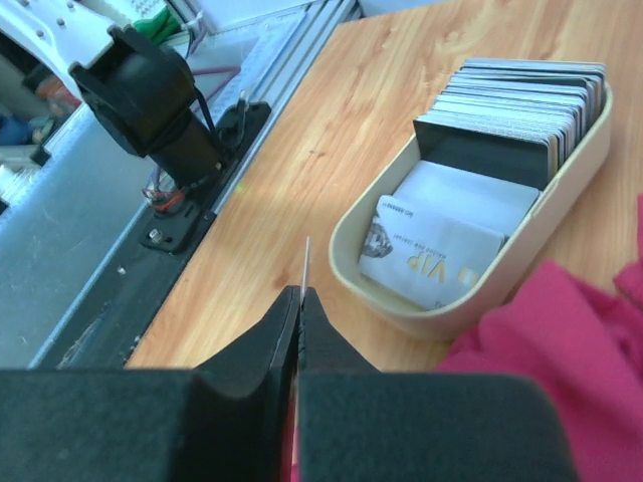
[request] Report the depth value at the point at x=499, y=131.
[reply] That's 9.4 inches.
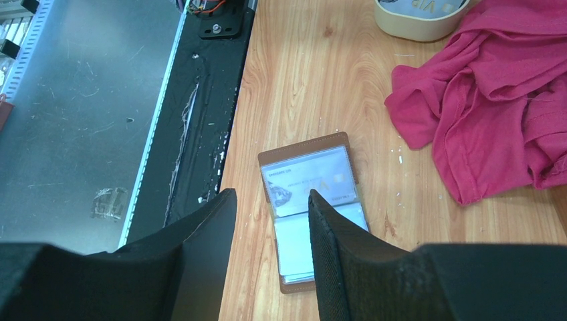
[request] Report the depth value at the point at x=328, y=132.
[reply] That's 13.6 inches.
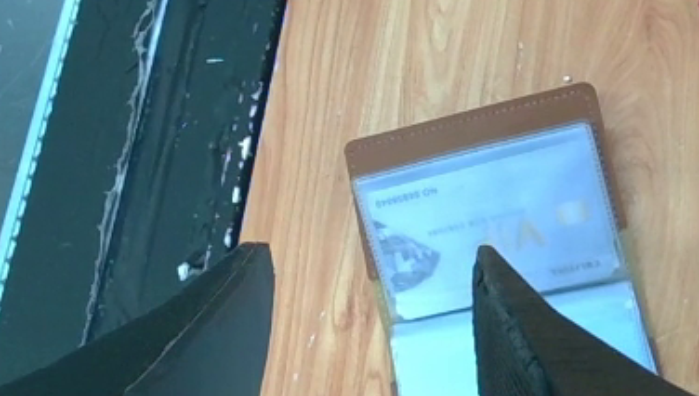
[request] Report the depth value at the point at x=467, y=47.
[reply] That's 13.9 inches.
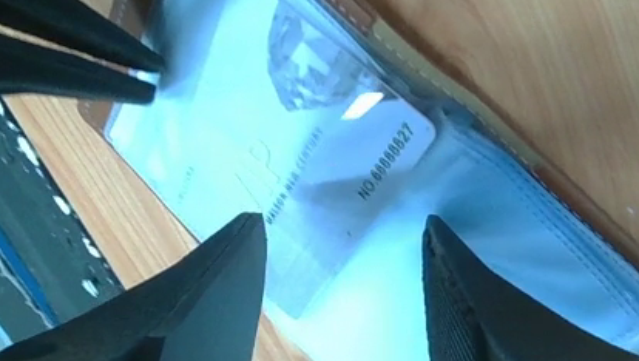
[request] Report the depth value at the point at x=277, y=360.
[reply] That's 9.1 inches.
